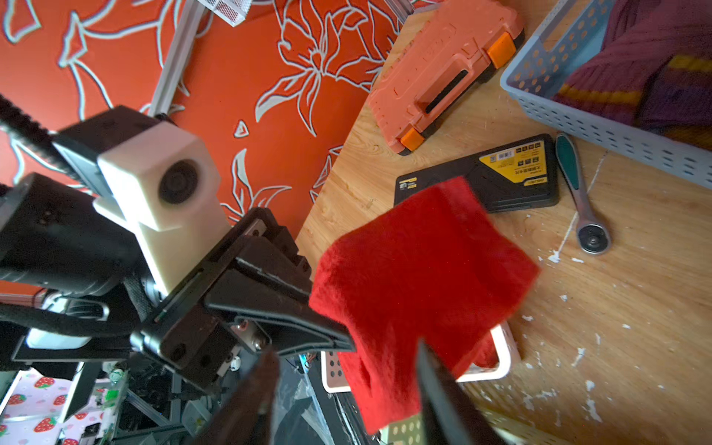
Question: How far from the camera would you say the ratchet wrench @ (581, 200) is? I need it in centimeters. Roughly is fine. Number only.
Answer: 29

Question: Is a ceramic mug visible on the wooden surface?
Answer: No, there is no ceramic mug visible on the wooden surface.

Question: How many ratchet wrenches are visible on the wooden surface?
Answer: One ratchet wrench

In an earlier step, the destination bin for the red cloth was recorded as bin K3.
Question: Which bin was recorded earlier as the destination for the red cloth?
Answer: Bin K3

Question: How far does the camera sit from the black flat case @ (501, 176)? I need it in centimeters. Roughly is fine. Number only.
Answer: 35

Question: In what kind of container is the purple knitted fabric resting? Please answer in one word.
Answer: Basket

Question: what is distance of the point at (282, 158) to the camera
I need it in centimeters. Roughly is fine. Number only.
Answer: 72

